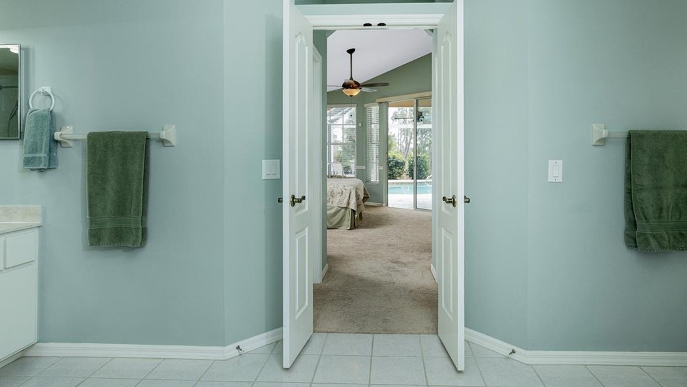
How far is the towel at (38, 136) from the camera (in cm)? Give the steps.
Opposite edges: (39, 108), (39, 171)
Actual span ≈ 36.0 cm
Span in pixels = 171 - 108 = 63 px
Focal length ≈ 390 px
Distance = focal length * actual span / span in pixels = 390 * 36.0 / 63 = 222.9 cm
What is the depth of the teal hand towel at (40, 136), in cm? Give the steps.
Opposite edges: (40, 108), (40, 171)
Actual span ≈ 36.0 cm
Span in pixels = 171 - 108 = 63 px
Distance = focal length * actual span / span in pixels = 390 * 36.0 / 63 = 222.9 cm
